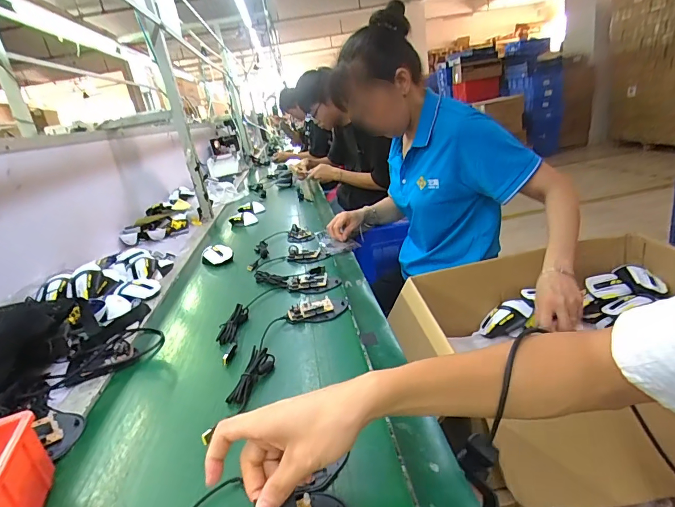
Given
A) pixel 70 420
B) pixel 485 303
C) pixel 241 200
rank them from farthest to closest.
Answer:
1. pixel 241 200
2. pixel 485 303
3. pixel 70 420

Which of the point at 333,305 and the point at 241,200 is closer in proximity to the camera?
the point at 333,305

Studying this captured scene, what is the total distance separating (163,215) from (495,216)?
1189mm

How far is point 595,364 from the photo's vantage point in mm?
361

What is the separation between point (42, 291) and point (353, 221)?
29.33 inches

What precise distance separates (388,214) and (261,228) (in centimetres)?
50.3

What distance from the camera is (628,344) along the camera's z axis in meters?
0.330

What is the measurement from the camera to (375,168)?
61.42 inches

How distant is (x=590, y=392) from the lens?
36.5 cm

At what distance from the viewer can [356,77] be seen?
86.8cm

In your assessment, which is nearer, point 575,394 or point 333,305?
point 575,394

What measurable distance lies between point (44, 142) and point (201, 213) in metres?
0.580

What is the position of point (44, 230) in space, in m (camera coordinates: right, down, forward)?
(-0.726, -0.057, 0.985)

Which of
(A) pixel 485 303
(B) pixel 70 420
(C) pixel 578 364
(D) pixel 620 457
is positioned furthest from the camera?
(A) pixel 485 303

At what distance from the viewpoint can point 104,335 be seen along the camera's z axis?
69.8 centimetres

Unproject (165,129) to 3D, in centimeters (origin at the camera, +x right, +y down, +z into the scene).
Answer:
(-89.0, -64.3, 205.9)

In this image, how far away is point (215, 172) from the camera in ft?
8.946

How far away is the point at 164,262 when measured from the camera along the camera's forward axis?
106.4cm

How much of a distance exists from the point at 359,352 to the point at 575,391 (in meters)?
0.294

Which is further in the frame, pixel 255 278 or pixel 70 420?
pixel 255 278

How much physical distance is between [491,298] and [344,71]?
588 millimetres

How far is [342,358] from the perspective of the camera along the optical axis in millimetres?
583

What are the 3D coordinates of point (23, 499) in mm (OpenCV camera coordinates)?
(-300, 235, 380)
